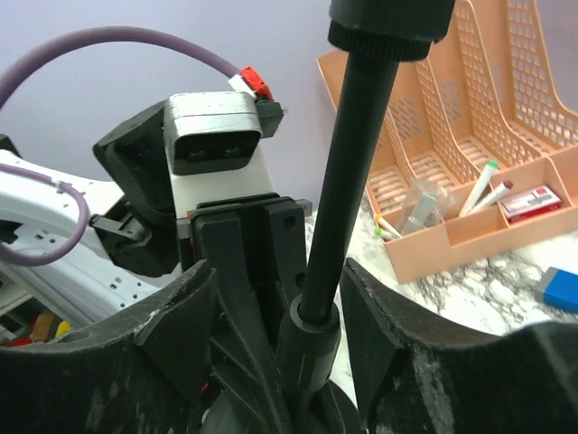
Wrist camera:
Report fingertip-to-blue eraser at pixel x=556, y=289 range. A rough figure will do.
40 cm

